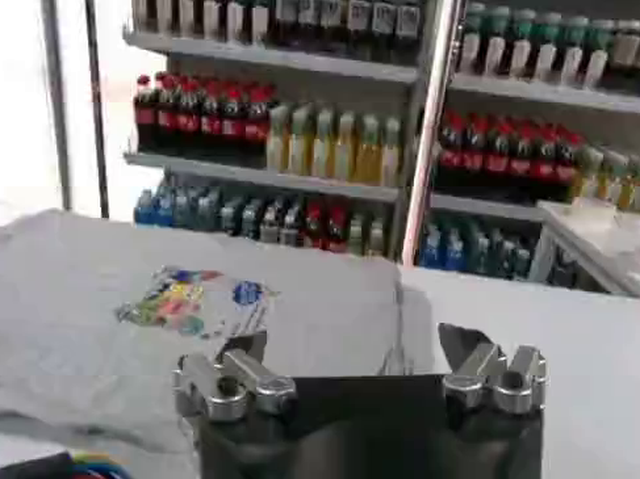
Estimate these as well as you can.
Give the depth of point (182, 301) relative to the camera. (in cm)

About 49.5 centimeters.

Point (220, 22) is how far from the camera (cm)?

About 131.8 centimeters.

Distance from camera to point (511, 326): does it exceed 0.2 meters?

Yes.

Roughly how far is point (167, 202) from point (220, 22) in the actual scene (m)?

About 0.592 meters.

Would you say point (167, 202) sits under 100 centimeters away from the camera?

No.

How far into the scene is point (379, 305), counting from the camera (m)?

About 0.530 meters.

